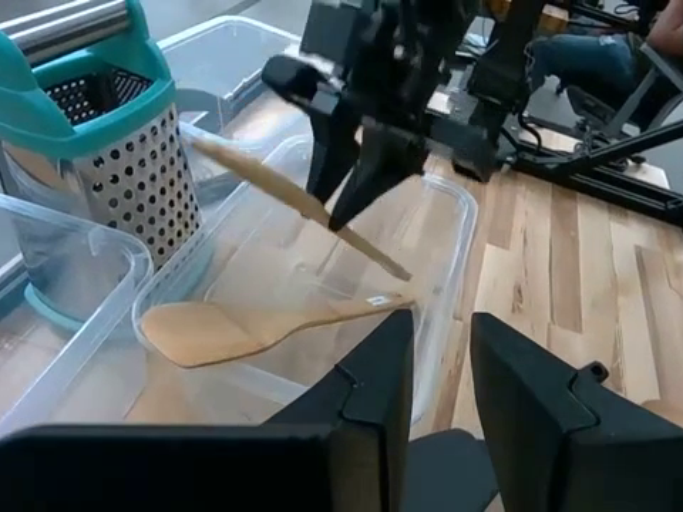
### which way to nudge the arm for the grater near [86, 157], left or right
Left.

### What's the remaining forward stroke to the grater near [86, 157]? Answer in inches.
8.2 inches.

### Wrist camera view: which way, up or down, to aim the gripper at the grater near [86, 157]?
Up.

